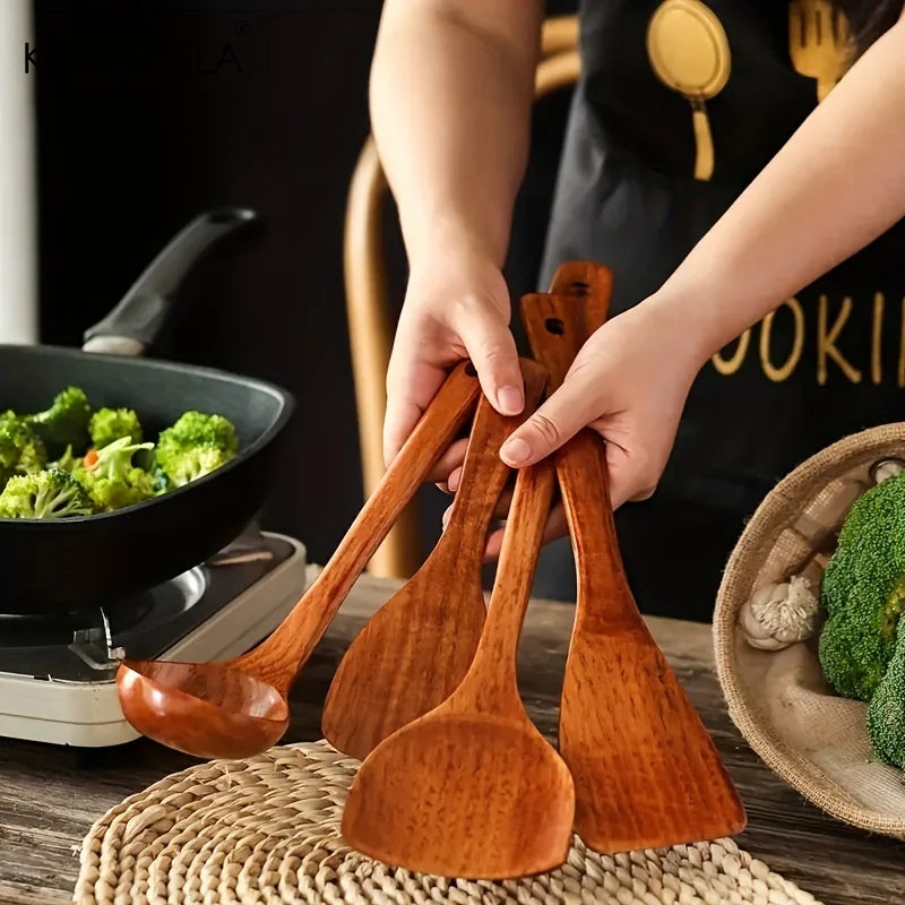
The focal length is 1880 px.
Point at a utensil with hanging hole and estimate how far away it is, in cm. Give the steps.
Location: (621, 660)
Edges: (540, 298), (662, 845)
Size in the image = √((662 − 540)² + (845 − 298)²) = 560 px
True size ≈ 28.2 cm
Distance = focal length × true size / size in the image = 1880 × 28.2 / 560 = 94.7 cm
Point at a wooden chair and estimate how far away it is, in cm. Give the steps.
Location: (376, 301)
Edges: (371, 572), (548, 20)
Size in the image = √((548 − 371)² + (572 − 20)²) = 580 px
True size ≈ 48.4 cm
Distance = focal length × true size / size in the image = 1880 × 48.4 / 580 = 156.9 cm
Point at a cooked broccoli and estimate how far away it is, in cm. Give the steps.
Location: (196, 447)
Edges: (160, 465), (233, 427)
Size in the image = √((233 − 160)² + (465 − 427)²) = 82 px
True size ≈ 5.2 cm
Distance = focal length × true size / size in the image = 1880 × 5.2 / 82 = 119.2 cm
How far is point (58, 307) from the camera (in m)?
1.720
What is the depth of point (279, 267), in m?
1.608
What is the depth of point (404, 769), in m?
0.922
